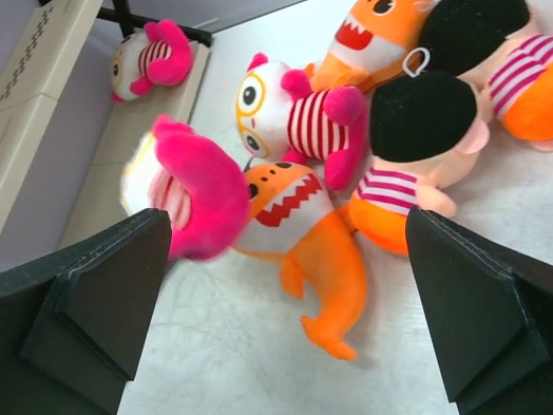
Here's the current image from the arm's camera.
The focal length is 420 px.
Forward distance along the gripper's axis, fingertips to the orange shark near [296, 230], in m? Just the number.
0.134
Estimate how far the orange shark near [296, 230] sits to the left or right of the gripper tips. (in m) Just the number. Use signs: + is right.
+0.011
